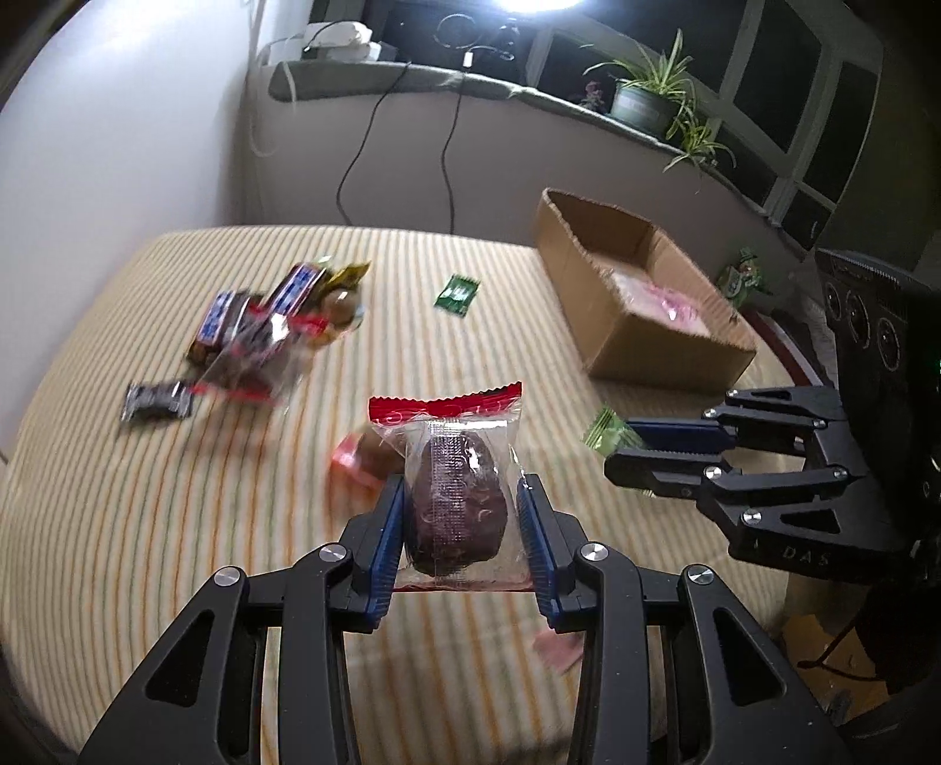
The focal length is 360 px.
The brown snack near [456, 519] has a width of 3 centimeters.
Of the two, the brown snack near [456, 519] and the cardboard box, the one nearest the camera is the brown snack.
